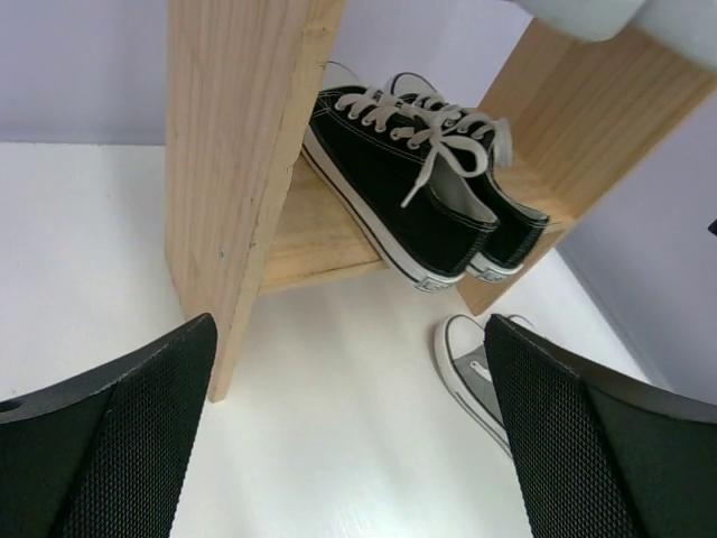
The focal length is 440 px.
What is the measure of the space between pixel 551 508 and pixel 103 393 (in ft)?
0.33

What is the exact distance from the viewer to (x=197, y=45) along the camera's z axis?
0.26 m

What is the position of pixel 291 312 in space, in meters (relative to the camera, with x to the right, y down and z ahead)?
(-0.084, 0.050, 0.544)

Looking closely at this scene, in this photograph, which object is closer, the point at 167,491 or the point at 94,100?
the point at 167,491

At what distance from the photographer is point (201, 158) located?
0.994 feet

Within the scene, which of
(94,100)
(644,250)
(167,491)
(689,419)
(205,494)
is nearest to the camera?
(689,419)

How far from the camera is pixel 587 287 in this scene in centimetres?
79.5

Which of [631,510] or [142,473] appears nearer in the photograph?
[631,510]

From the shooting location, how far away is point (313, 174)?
14.86 inches

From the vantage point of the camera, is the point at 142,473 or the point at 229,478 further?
the point at 229,478

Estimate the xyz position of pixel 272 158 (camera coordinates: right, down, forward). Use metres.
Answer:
(-0.041, -0.053, 0.207)

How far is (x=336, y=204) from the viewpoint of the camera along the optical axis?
14.29 inches

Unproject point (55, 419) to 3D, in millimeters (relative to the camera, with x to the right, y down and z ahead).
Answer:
(-48, 24, 69)

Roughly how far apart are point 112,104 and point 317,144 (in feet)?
1.24

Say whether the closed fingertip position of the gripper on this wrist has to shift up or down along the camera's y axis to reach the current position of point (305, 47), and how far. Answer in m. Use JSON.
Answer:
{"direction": "up", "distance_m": 0.104}

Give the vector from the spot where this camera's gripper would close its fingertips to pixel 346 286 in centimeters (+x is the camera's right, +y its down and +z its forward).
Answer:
(-1.4, 0.2, 44.9)

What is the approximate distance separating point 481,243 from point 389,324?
295mm

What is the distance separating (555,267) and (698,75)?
45.2 cm

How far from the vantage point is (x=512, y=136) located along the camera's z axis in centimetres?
53.7

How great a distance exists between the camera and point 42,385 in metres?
0.41

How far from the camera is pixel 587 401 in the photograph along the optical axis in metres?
0.09

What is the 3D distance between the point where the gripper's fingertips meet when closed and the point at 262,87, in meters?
0.12

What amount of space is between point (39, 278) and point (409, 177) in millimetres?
409

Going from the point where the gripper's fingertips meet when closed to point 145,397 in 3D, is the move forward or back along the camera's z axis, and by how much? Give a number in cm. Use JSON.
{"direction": "back", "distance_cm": 5.1}

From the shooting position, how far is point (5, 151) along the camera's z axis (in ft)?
1.78

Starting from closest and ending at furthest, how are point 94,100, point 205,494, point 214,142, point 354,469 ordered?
point 214,142 → point 205,494 → point 354,469 → point 94,100

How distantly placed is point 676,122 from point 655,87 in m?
0.04
